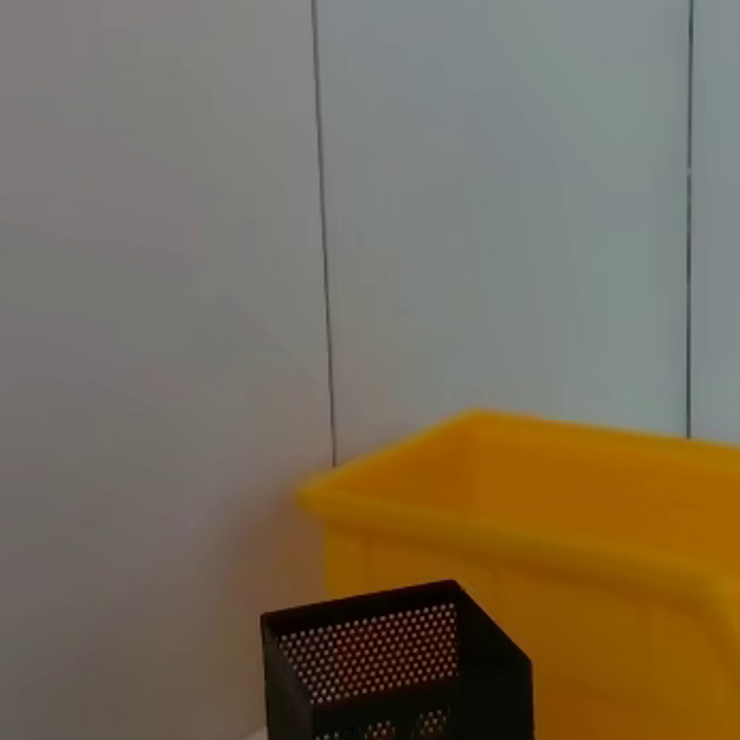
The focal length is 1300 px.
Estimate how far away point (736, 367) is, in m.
0.933
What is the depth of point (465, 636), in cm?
46.1
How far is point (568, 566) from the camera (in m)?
0.476
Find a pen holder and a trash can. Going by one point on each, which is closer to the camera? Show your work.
Pen holder: pixel (399, 692), depth ≈ 39.0 cm
Trash can: pixel (630, 593), depth ≈ 46.7 cm
Depths: 39.0 < 46.7
Closer to the camera: pen holder
